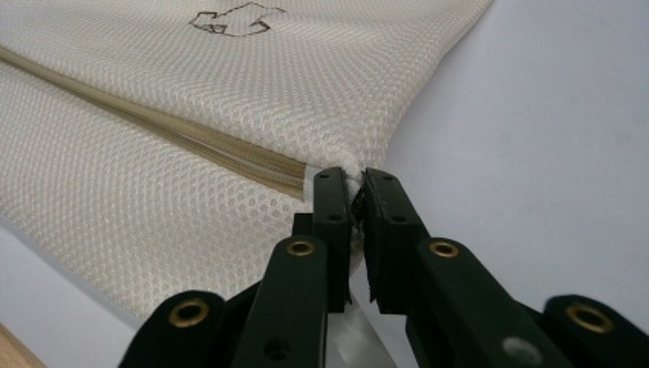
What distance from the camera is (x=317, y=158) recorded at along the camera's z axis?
0.357 feet

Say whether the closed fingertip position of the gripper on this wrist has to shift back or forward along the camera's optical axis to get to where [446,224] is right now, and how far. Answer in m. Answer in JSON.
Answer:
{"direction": "forward", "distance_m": 0.035}

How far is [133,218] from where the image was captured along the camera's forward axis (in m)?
0.127

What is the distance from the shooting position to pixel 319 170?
0.361 feet

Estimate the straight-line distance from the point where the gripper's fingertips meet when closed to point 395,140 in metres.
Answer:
0.076

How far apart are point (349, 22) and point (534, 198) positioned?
15.3cm

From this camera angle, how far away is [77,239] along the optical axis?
0.135 meters

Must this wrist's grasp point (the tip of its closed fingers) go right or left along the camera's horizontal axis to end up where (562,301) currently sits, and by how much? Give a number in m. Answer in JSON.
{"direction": "right", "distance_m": 0.033}

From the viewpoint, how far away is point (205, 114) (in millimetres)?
140

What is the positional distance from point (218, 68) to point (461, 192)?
0.139m

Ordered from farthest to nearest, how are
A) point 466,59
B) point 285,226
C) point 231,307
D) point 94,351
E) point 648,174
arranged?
point 466,59
point 648,174
point 94,351
point 285,226
point 231,307

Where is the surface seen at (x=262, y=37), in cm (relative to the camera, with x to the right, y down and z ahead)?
(-3.9, -9.3, 21.1)

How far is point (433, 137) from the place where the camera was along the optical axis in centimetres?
17.5

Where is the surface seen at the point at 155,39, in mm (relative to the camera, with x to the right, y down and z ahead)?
(-108, -93, 212)

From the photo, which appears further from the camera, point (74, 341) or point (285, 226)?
point (74, 341)

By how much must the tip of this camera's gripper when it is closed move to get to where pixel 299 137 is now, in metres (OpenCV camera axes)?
(-0.017, -0.022, 0.001)

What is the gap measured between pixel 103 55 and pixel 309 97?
0.467ft

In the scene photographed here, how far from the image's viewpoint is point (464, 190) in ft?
0.513

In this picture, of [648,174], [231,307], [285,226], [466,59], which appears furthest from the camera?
[466,59]

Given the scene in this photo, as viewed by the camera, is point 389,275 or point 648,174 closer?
point 389,275

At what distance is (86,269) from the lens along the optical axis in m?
0.129

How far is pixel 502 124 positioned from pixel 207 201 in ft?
0.506

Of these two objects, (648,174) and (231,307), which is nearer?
(231,307)

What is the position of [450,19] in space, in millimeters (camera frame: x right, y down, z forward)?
(82, -107, 215)

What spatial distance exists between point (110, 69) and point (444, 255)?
0.646 ft

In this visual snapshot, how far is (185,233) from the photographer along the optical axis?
0.384 feet

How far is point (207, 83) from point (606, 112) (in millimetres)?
210
